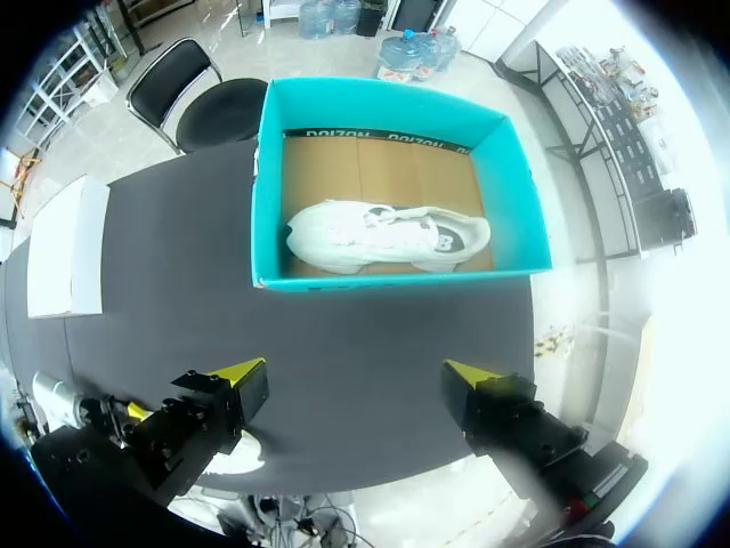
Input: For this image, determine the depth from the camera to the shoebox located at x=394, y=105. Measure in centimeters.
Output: About 31.0 centimetres.
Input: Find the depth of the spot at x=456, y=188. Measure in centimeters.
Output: About 42.5 centimetres.
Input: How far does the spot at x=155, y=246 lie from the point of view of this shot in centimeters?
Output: About 33.0 centimetres.
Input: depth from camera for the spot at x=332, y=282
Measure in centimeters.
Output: About 22.8 centimetres.
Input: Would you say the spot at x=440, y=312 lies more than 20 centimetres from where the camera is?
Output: Yes.
